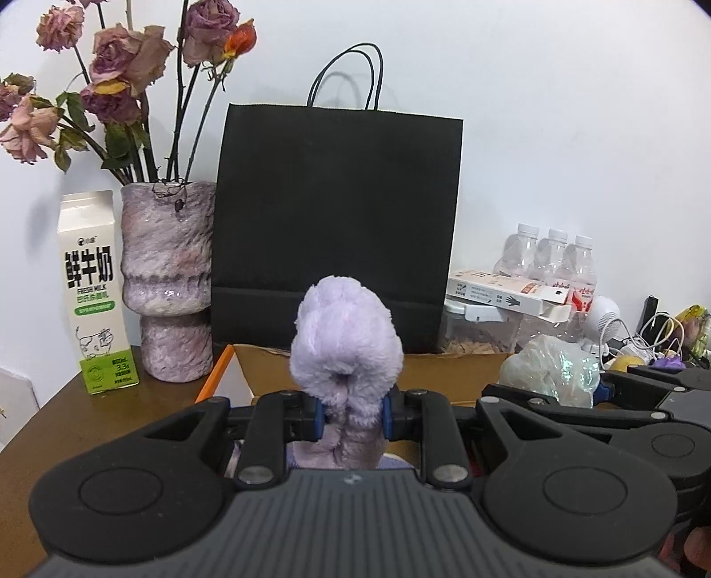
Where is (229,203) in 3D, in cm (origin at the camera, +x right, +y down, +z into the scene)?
(-12.9, -9.6, 31.8)

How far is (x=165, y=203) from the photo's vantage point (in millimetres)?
294

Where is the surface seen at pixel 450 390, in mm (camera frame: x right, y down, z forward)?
(116, 113, 375)

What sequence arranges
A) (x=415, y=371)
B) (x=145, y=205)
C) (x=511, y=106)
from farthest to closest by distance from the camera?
(x=511, y=106) → (x=415, y=371) → (x=145, y=205)

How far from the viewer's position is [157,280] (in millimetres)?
312

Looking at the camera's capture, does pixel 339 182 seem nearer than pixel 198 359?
Yes

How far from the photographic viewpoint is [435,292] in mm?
349

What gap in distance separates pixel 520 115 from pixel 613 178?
0.765 feet

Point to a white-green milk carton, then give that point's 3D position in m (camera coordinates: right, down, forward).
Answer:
(93, 294), at (-0.287, -0.002, 0.283)

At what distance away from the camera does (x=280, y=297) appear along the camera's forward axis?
1.127 feet

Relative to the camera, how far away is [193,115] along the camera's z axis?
0.376 metres

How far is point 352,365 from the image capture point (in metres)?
0.103

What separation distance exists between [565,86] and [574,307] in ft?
1.241

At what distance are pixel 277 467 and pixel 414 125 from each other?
32.8cm

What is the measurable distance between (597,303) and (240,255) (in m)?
0.560

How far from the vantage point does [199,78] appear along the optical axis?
1.184ft

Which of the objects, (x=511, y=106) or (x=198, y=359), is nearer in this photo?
(x=198, y=359)

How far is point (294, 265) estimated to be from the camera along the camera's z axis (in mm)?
339
